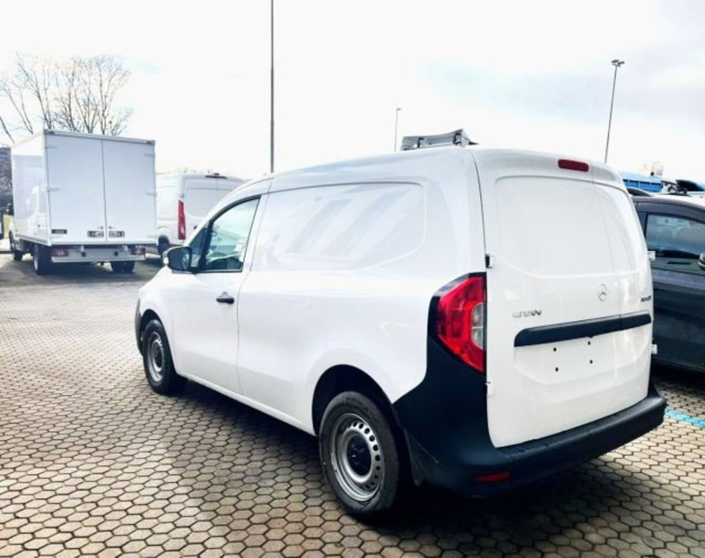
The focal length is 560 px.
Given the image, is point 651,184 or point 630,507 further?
point 651,184

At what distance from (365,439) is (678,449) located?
2.62 meters

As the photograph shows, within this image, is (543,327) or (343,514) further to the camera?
(343,514)

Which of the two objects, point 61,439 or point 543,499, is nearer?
point 543,499

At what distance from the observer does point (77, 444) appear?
404 cm

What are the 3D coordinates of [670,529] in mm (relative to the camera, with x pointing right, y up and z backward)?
(1717, -1355, -3027)

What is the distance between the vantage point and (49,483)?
3465 millimetres

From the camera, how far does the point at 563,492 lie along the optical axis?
3.40 meters

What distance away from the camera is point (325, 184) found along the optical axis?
3377 mm

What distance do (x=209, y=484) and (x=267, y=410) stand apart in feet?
1.89

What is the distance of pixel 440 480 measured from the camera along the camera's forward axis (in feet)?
8.41

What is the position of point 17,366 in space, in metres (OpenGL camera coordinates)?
(-3.63, -0.95, -6.07)

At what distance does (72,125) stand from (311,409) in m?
36.3

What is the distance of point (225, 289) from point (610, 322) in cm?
252

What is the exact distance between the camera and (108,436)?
4203 mm

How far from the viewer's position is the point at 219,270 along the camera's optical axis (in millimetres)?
4176

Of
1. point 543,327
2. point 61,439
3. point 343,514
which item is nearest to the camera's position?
point 543,327

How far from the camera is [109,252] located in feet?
45.4

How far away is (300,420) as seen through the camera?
11.3ft

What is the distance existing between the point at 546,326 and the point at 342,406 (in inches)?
45.2

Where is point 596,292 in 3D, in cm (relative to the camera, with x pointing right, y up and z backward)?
(127, -7, -291)

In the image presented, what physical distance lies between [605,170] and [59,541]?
140 inches

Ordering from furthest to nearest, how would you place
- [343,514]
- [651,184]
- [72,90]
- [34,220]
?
[72,90]
[651,184]
[34,220]
[343,514]
